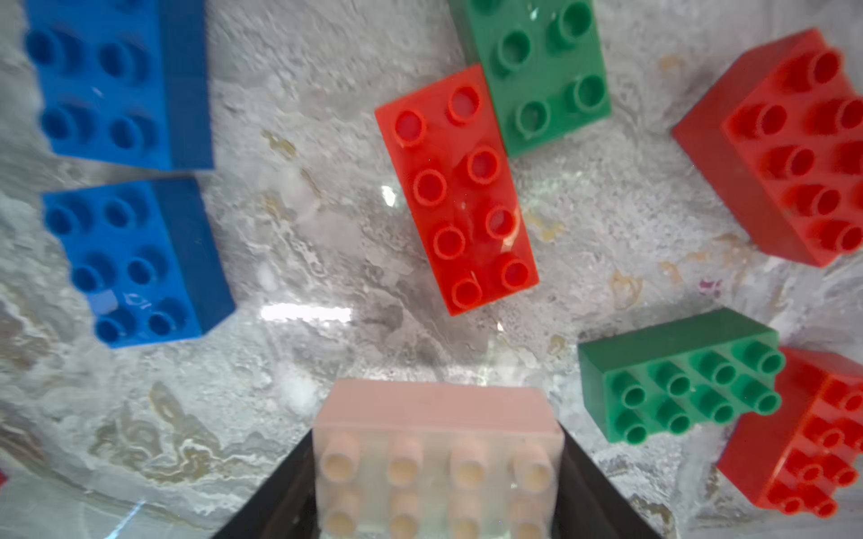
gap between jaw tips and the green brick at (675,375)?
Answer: Approximately 9 centimetres
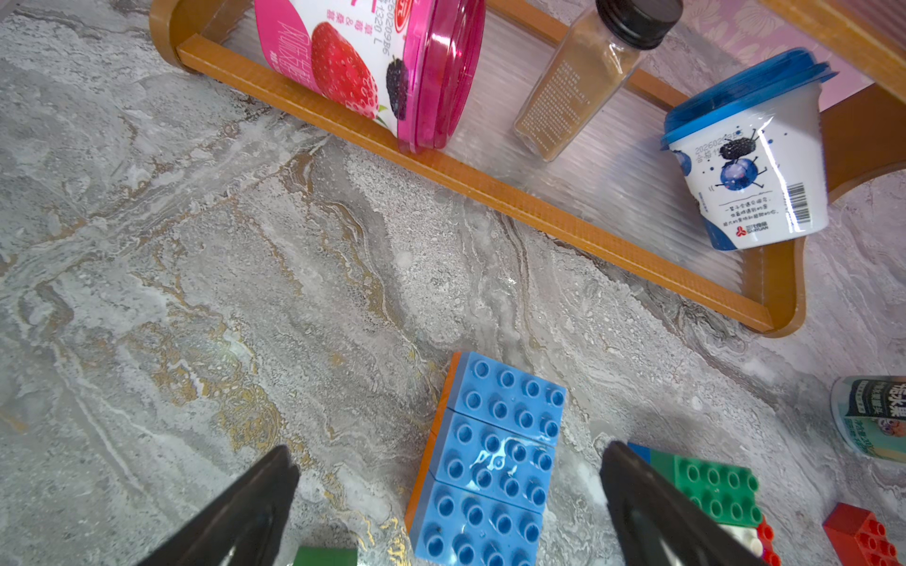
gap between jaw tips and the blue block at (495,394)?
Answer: Approximately 9 centimetres
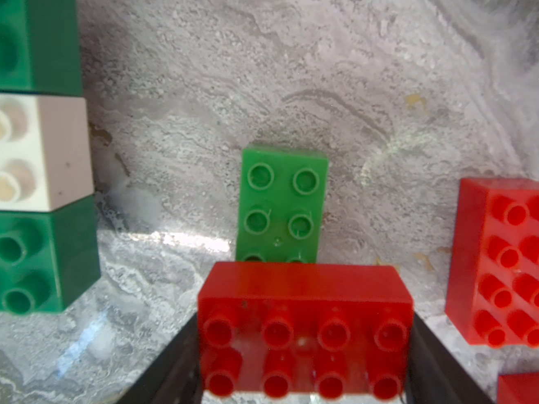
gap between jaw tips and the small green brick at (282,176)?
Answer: Approximately 5 centimetres
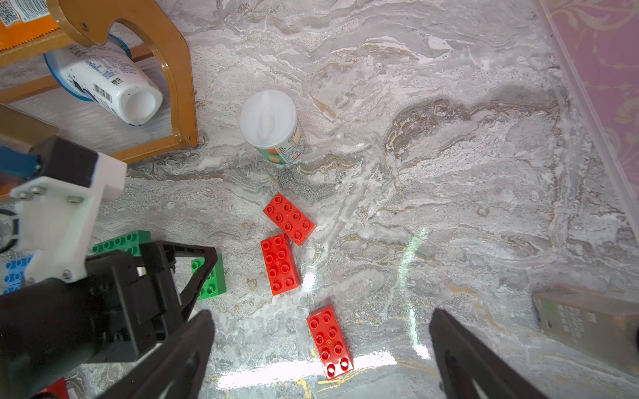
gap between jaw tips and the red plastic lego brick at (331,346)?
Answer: Approximately 19 centimetres
